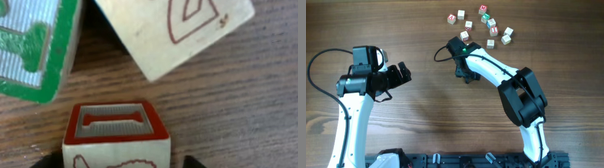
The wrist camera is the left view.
how far to strafe and how far to raise or lower to aim at the red-topped cube located at (x=116, y=125) left 0.1 centimetres / up 2.6 centimetres
L/R offset to the toy block located at (x=128, y=167) from the tips? right 0.3 centimetres
Estimate how far from the lens the toy block located at (x=128, y=167) is. 7.0 centimetres
